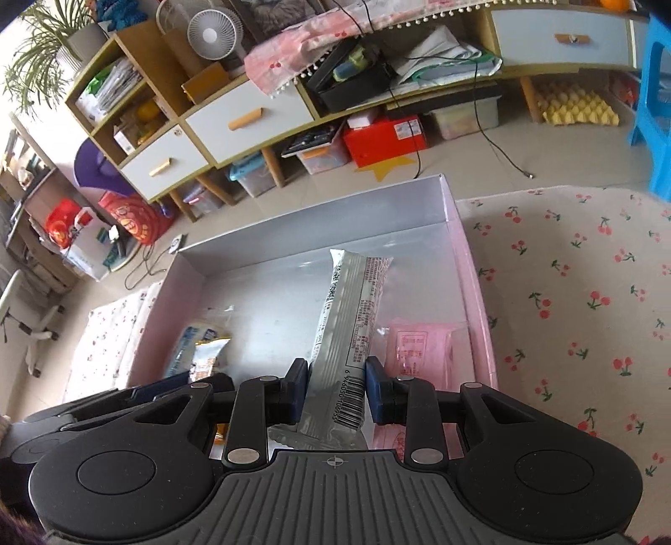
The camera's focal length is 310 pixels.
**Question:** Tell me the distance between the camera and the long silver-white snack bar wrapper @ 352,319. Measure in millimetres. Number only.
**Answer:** 138

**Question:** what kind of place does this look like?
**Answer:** a cluttered room in a home

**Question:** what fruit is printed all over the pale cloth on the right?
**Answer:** cherries

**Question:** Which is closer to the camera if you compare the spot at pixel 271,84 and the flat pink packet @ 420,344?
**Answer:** flat pink packet @ 420,344

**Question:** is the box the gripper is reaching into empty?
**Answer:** no, there are several packets in it.

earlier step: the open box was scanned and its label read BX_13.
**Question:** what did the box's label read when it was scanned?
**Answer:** it read BX_13

